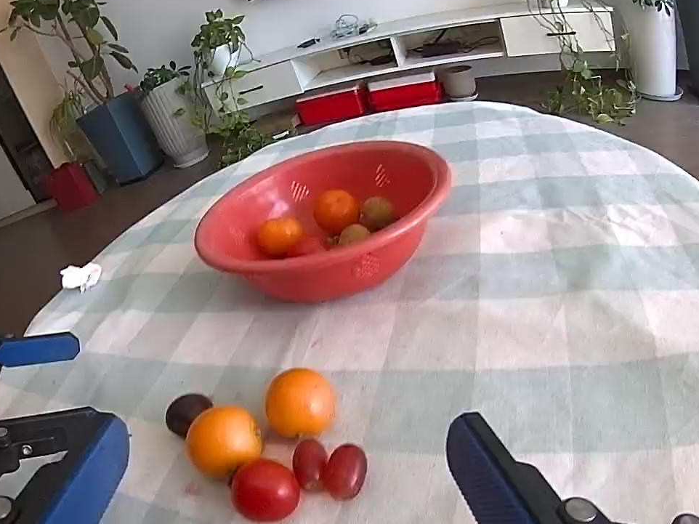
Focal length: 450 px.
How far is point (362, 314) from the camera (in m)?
0.291
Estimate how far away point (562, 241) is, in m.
0.272
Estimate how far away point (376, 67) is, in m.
1.895
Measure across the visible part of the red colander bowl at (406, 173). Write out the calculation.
Real size ~ 16.9 cm
Opposite edges: (204, 261), (450, 187)
Apparent size = sqrt((450 - 204)**2 + (261 - 187)**2) = 257 px
